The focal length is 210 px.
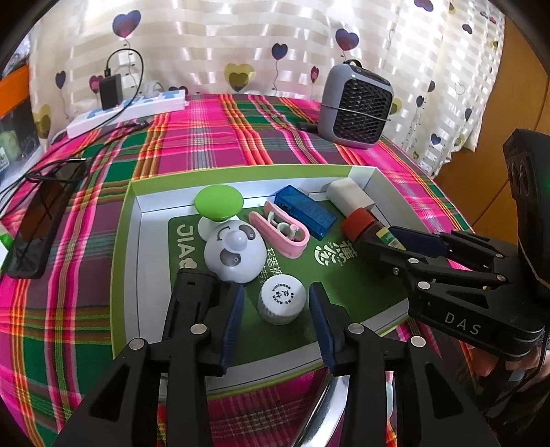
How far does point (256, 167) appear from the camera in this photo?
162mm

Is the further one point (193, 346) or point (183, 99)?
point (183, 99)

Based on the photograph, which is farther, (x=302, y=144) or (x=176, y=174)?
(x=302, y=144)

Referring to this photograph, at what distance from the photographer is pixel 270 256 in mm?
152

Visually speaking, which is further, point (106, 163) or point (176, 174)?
point (106, 163)

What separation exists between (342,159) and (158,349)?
29.6 centimetres

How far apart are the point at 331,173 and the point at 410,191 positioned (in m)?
0.165

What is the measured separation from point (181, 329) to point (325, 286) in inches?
3.90

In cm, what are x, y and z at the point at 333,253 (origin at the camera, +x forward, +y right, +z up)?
(16.4, 4.7, -1.6)

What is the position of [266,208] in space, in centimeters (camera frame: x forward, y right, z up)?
(16.5, -0.6, 1.9)

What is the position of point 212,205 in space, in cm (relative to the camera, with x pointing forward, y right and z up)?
(13.3, -4.1, 1.9)

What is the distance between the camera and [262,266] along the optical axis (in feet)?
0.451

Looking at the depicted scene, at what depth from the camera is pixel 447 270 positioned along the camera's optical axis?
0.090 metres

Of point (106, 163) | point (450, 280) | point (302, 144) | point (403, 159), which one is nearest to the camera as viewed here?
point (450, 280)

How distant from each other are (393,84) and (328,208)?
0.597m

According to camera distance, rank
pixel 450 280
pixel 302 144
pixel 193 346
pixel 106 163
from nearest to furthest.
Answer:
pixel 193 346 < pixel 450 280 < pixel 106 163 < pixel 302 144

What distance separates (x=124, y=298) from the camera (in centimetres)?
9.3

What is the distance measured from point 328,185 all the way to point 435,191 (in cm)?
25.6

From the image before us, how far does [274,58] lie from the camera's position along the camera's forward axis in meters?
0.358

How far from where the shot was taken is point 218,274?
0.120 meters

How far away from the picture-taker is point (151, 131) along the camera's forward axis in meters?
0.244

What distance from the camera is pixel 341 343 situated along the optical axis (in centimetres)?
7.1

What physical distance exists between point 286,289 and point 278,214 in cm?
6.1
